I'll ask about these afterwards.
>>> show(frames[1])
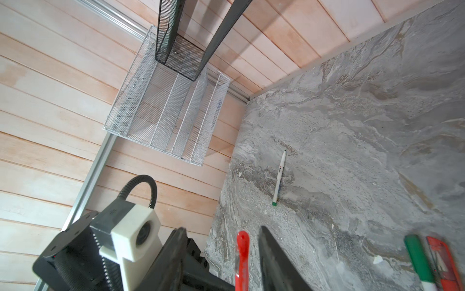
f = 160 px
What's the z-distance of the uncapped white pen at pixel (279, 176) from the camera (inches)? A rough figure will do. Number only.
16
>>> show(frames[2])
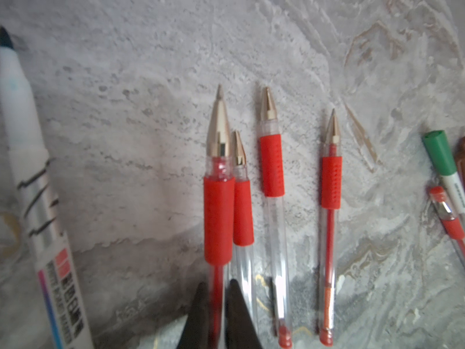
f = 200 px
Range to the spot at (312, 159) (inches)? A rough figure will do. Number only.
5
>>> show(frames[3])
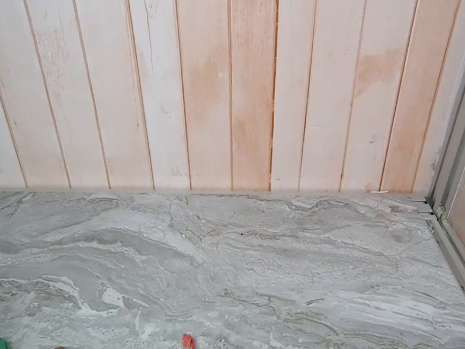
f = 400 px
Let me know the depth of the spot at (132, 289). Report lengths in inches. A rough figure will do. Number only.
18
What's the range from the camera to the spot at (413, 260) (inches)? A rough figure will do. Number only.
20
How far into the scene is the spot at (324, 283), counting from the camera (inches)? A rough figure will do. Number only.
18
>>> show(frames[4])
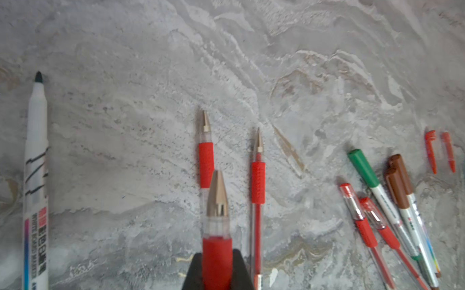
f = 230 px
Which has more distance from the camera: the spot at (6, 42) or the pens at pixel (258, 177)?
pens at pixel (258, 177)
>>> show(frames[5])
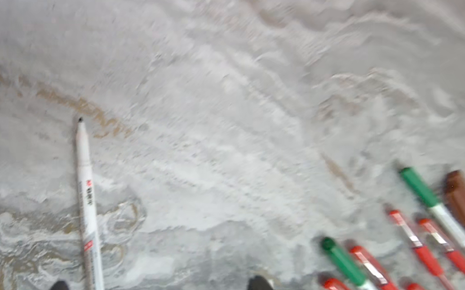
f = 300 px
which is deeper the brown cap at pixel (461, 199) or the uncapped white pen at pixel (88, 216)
brown cap
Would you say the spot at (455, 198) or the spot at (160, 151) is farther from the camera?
spot at (455, 198)
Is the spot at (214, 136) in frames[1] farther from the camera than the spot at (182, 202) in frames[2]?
yes
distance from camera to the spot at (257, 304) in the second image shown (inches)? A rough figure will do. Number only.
4
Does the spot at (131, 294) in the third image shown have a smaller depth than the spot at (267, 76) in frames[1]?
yes
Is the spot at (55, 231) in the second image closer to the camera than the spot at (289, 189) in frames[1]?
yes
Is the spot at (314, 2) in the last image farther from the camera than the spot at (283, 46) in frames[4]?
yes
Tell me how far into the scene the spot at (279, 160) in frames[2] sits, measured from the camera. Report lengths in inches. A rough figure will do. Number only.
4
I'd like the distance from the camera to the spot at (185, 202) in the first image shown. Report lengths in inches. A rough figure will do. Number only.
26
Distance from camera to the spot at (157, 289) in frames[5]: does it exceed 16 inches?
no
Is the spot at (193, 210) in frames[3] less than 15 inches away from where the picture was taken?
no
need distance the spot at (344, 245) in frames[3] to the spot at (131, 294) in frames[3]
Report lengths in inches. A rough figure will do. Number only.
11
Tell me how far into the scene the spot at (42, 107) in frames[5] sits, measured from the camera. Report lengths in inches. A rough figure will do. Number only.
7
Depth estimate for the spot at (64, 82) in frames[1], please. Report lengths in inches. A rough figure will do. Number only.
20
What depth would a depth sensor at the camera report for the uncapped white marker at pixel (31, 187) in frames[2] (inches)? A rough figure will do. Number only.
2
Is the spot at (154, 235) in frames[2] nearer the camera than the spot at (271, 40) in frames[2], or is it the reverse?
spot at (154, 235) in frames[2]
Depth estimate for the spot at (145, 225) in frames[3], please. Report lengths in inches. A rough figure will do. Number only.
23
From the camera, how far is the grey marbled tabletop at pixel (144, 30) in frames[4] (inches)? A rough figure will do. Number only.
6
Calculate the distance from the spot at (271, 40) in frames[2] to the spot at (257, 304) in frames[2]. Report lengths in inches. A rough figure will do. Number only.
5
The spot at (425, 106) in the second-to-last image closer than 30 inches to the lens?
yes
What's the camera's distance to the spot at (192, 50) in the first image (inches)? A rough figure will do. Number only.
21
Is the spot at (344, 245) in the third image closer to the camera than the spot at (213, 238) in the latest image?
no
